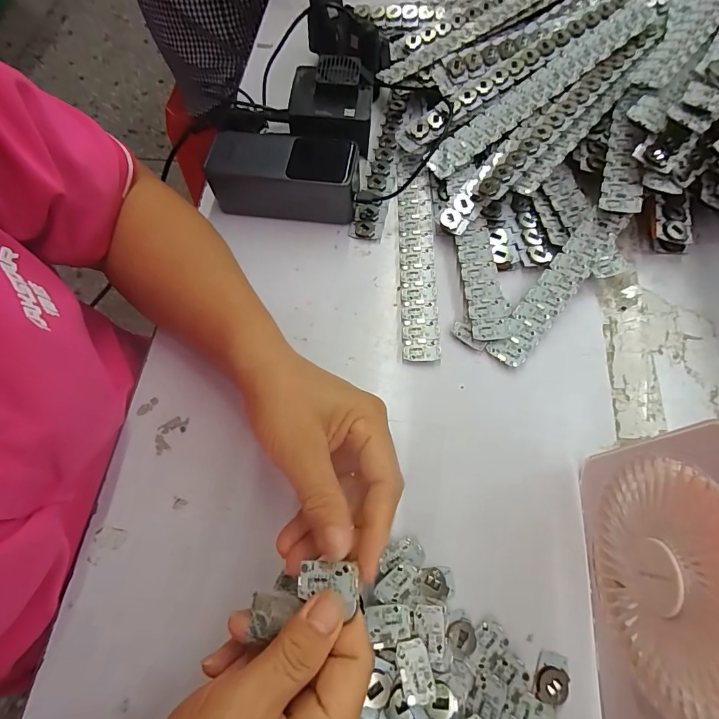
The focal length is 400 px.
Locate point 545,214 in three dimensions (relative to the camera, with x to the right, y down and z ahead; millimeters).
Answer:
(166, -130, 354)

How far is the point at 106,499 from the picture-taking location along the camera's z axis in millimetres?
283

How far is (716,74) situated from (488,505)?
1.201ft

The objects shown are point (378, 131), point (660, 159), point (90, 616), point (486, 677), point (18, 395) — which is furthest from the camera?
point (378, 131)

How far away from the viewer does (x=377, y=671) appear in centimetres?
23.1

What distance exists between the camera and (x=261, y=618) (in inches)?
7.47

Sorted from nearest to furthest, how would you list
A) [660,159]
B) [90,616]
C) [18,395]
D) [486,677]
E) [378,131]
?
[18,395] → [486,677] → [90,616] → [660,159] → [378,131]

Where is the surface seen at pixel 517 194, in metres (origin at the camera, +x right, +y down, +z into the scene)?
(0.138, -0.144, 0.346)

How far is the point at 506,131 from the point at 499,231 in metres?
0.101

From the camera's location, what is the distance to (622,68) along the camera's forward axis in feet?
1.187

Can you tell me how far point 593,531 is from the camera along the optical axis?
256 mm

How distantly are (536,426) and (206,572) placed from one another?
253mm

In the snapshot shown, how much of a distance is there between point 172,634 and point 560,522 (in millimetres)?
266

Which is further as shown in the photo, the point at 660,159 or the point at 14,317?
the point at 660,159

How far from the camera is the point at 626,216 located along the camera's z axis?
325mm

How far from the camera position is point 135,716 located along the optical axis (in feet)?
0.768

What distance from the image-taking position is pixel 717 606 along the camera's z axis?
0.598 feet

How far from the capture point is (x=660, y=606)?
193 mm

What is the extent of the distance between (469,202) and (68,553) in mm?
398

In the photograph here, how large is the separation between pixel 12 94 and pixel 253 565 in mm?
307

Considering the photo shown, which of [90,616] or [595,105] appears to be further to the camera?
[595,105]

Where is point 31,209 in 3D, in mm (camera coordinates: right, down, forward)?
(-192, -88, 232)

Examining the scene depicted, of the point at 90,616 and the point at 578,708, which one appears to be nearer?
the point at 578,708
